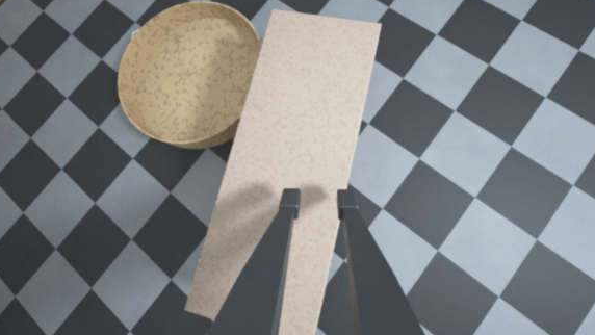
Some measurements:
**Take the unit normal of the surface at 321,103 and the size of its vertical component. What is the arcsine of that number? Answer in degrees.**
roughly 90°

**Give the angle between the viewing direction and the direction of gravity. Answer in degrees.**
roughly 14°

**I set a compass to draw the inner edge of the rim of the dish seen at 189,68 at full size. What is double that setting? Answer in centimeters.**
roughly 13.4 cm

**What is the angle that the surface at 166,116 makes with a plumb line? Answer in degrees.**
roughly 90°

